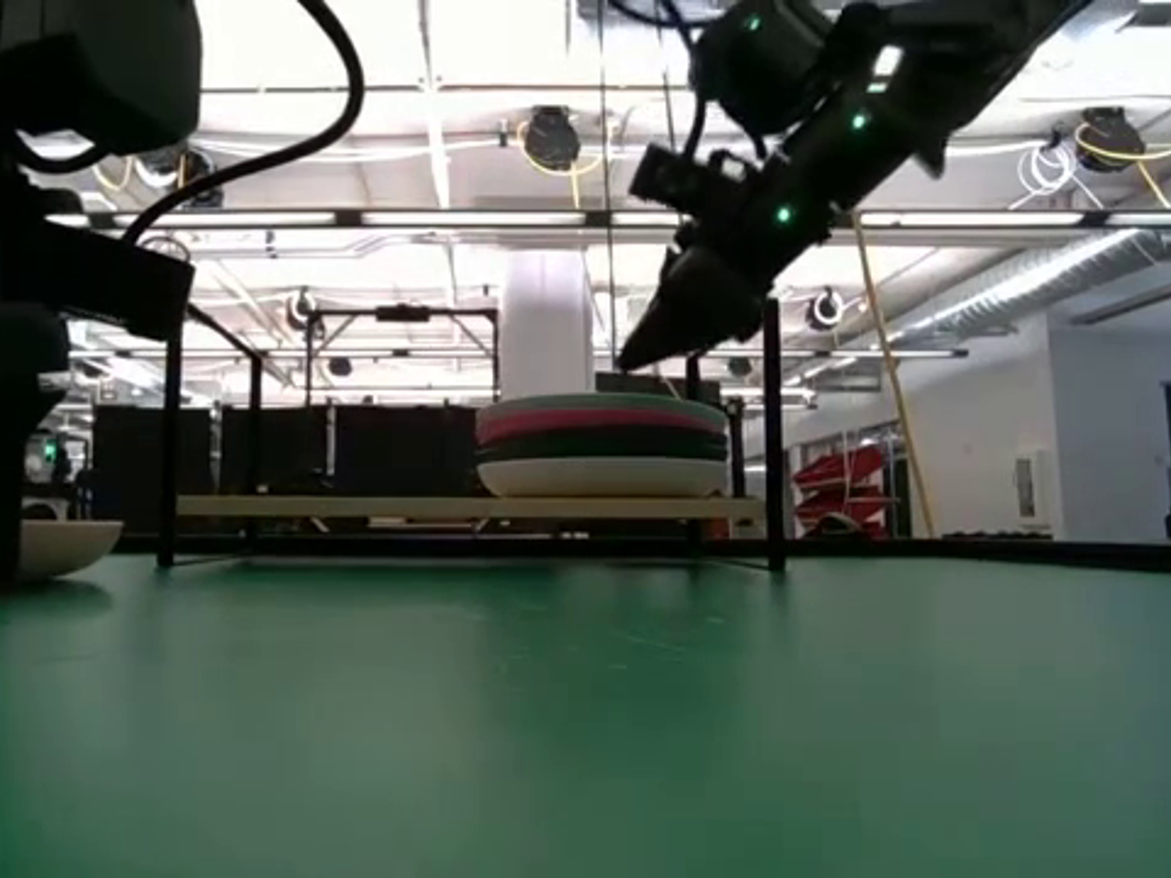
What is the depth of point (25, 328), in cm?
22.6
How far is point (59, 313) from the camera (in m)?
0.234
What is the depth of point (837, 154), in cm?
43.7
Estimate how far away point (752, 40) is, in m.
0.454
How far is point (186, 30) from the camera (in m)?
0.266
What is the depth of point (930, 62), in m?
0.426
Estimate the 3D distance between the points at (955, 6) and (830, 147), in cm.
8.6
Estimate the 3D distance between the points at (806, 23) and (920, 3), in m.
0.065
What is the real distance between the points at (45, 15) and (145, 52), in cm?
2.8
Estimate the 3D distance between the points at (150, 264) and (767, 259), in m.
0.343
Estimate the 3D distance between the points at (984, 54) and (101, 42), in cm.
42.4
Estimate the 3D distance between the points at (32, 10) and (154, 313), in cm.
10.9
